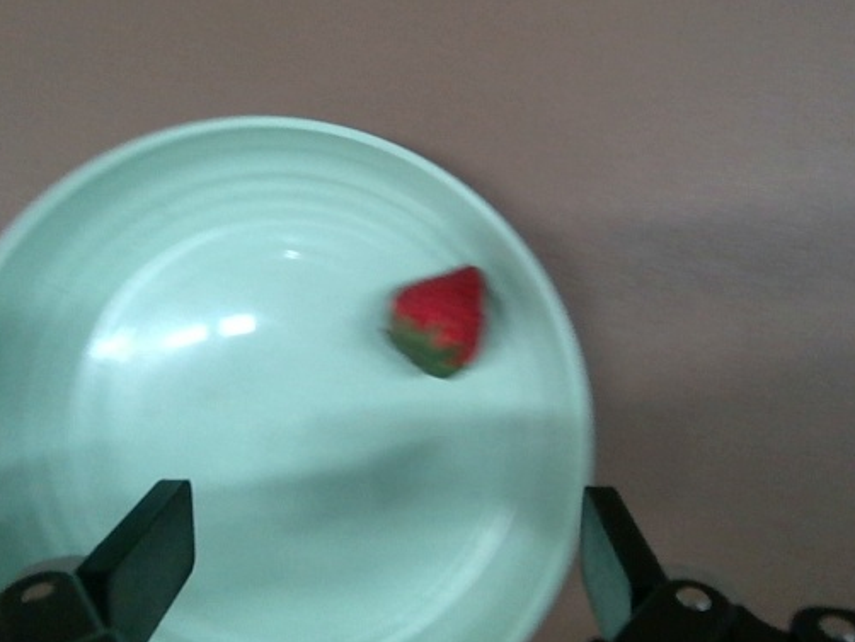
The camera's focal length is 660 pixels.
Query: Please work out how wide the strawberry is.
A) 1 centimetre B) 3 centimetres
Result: B
